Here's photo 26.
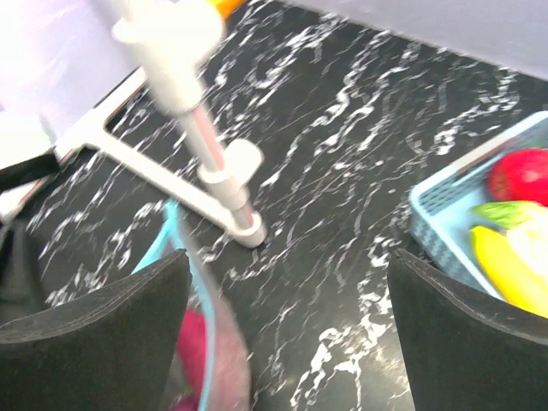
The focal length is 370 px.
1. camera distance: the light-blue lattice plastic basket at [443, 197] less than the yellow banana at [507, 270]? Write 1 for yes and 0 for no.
0
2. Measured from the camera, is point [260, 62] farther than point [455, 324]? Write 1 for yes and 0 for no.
1
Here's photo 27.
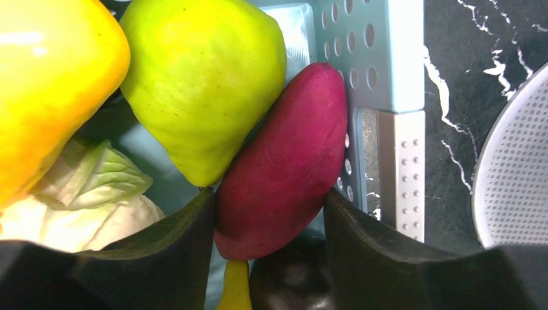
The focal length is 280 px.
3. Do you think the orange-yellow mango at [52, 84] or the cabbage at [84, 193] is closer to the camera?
Should be the orange-yellow mango.
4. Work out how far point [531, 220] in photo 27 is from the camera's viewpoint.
Depth: 207 mm.
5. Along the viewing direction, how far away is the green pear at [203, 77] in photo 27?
That's 99 mm.
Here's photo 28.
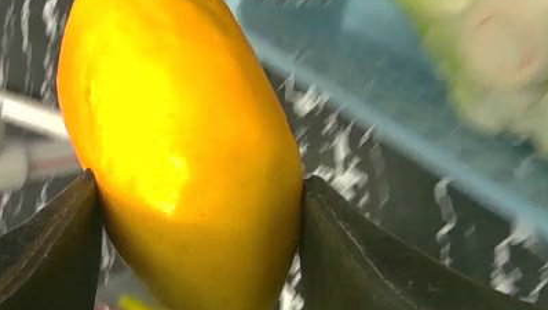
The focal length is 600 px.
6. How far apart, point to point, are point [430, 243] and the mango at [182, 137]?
Around 234 mm.
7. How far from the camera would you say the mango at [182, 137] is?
It's roughly 122 mm from the lens.
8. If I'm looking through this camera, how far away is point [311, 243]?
123 mm from the camera.
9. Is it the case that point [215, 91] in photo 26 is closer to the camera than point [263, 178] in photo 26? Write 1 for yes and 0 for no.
0
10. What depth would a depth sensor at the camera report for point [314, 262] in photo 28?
Roughly 119 mm.
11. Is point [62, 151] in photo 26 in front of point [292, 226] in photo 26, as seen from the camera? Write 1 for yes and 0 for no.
0
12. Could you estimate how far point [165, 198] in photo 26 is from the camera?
560 mm or so.
